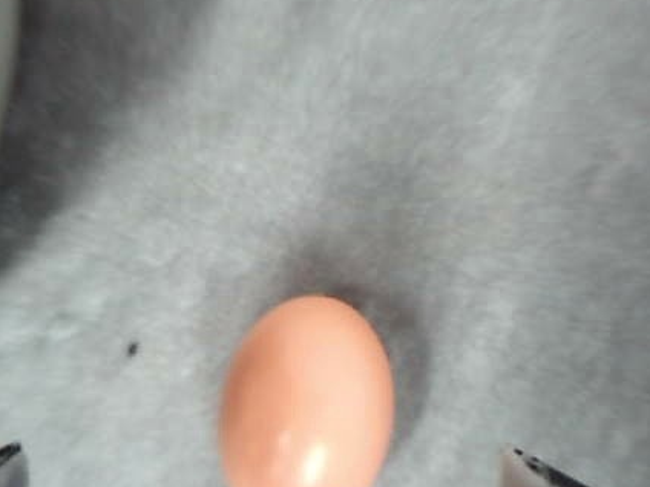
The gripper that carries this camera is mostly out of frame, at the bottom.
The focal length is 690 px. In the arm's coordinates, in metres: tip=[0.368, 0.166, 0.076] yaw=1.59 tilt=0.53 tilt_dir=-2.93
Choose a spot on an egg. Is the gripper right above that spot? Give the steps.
Egg: pixel (305, 415)
Going straight down, the gripper lands at: (288, 459)
Offset right in the image ≈ 0.004 m
Offset up in the image ≈ 0.010 m
Image right, in the arm's axes = (cos(yaw), sin(yaw)) = (cos(1.59), sin(1.59)) = (-0.019, 1.000)
Image up, in the arm's axes = (-sin(yaw), cos(yaw)) = (-1.000, -0.019)
Move = offset right × image right + offset up × image up = 0.004 × (-0.019, 1.000) + 0.010 × (-1.000, -0.019) = (-0.010, 0.004) m
Goal = tip + move = (0.368, 0.166) + (-0.010, 0.004) = (0.358, 0.170) m
Distance to move = √((-0.010)² + 0.004²) = 0.011 m
Lined up (within 0.02 m)? 0.011 < 0.02, so yes
